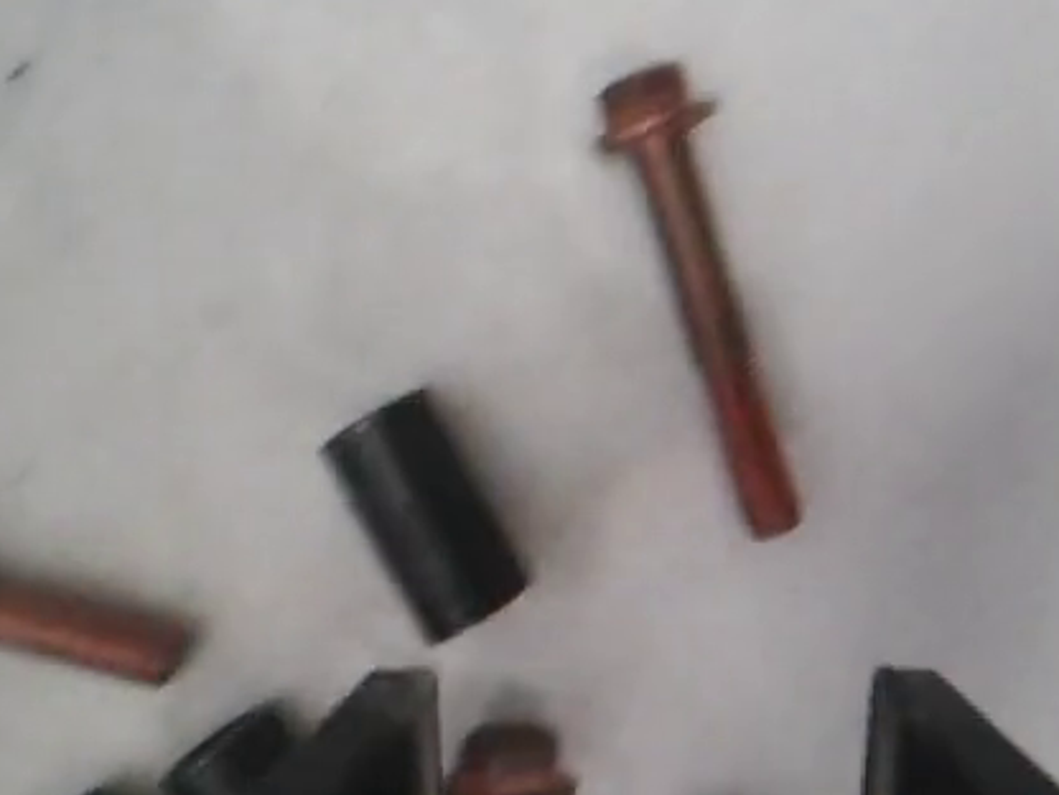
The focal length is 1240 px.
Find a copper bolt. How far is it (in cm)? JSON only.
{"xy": [650, 110], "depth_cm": 20.1}
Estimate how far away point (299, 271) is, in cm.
20.0
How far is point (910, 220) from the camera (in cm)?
22.0
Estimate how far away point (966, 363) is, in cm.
22.0
